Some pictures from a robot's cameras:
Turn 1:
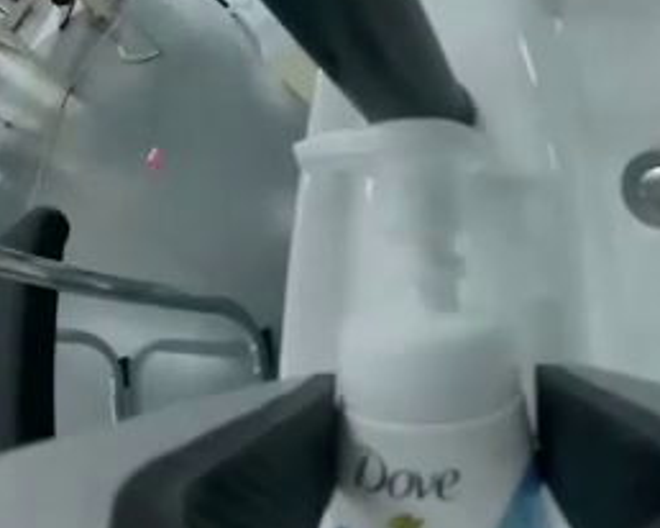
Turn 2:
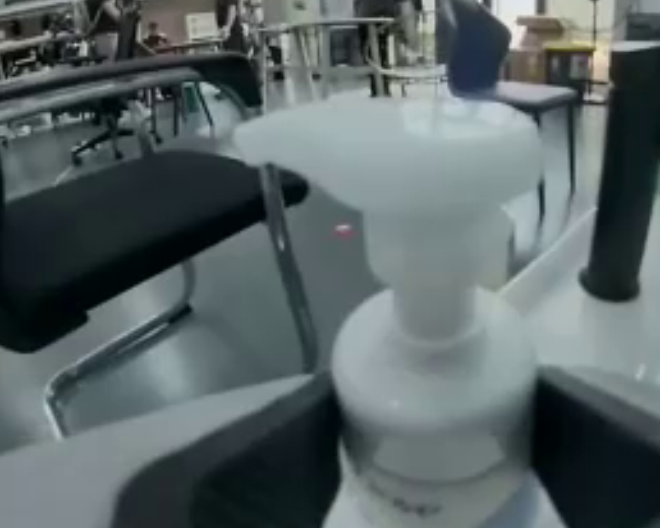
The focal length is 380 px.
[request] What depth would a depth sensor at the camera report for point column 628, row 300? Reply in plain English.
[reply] 22.5 centimetres.
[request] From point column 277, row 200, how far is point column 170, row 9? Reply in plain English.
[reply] approx 564.6 centimetres
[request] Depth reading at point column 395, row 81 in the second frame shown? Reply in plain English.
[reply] Estimated at 161.4 centimetres.
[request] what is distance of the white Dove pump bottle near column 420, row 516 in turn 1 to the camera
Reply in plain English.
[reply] Somewhere near 8.1 centimetres.
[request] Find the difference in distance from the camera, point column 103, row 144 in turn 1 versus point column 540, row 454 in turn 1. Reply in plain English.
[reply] 123.5 centimetres, approximately.
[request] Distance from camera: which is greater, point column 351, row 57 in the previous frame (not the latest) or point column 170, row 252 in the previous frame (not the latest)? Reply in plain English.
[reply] Point column 170, row 252 in the previous frame (not the latest) sits farther back.
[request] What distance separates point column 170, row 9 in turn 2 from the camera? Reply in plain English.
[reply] Roughly 457.4 centimetres from the viewpoint.
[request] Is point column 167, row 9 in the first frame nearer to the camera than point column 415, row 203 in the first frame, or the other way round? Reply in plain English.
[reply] Point column 415, row 203 in the first frame is nearer the lens.
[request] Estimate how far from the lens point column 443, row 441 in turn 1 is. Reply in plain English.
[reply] That's 8.0 centimetres.
